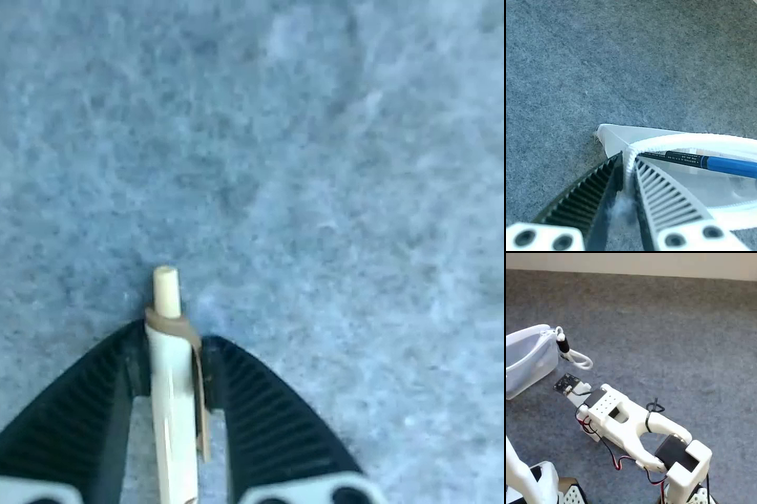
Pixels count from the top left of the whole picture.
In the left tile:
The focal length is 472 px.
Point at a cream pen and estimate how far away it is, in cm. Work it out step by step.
Pixel: (172, 420)
Opposite edges: (152, 387), (202, 383)
Size in the image = √((202 - 152)² + (387 - 383)²) = 50 px
Physical size ≈ 1.2 cm
Distance = focal length · physical size / size in the image = 472 · 1.2 / 50 = 11.3 cm
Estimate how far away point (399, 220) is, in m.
0.103
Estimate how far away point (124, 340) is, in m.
0.108
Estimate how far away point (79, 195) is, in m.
0.102
